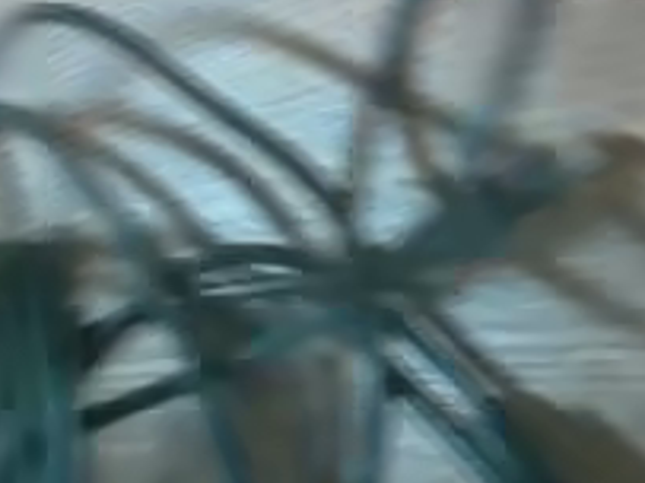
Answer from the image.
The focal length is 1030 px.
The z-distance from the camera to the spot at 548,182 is 15.6 cm.
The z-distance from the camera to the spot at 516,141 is 15.9 cm.
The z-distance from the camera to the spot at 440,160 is 16.6 cm.
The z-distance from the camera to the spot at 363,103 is 17.5 cm.
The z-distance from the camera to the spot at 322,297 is 17.9 cm.
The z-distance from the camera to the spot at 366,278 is 17.4 cm.
